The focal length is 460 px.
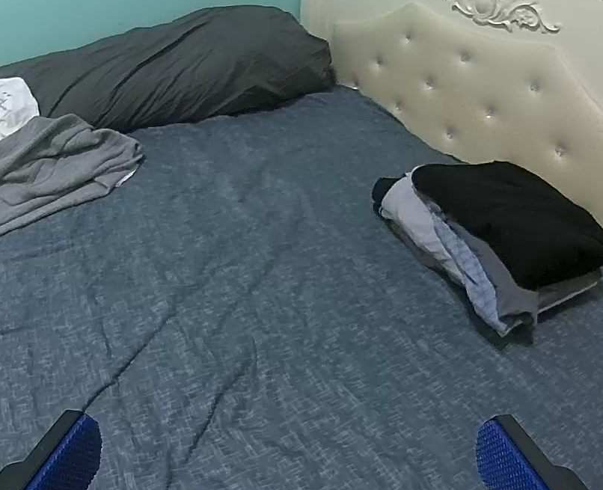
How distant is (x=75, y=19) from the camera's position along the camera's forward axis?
43.20 inches

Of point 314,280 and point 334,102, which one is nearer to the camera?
point 314,280

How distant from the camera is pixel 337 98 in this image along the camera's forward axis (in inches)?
50.72

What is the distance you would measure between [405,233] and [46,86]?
36.20 inches

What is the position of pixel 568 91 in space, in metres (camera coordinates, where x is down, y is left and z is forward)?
(-0.307, -0.518, 0.759)

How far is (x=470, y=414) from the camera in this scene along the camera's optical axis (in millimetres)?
501

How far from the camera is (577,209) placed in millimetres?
635

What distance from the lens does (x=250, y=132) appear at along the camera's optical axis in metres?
1.14

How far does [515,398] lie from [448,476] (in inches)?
5.96

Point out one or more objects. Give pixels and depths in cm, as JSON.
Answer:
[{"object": "unfolded grey hoodie", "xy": [24, 186], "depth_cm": 81.8}, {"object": "dark bolster", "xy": [99, 81], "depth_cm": 101.6}, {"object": "headboard", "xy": [510, 89], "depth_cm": 87.9}, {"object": "bed", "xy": [249, 307], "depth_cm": 64.9}]

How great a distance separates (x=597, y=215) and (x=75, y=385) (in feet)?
3.05

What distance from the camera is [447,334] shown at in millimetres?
617

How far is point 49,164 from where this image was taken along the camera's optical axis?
2.887 feet

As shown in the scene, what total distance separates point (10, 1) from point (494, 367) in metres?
1.42

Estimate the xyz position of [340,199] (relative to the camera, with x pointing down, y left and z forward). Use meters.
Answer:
(-0.091, -0.078, 0.912)

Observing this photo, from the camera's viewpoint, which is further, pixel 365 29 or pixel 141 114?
pixel 365 29

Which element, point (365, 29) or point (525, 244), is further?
point (365, 29)

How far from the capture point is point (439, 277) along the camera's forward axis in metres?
0.71
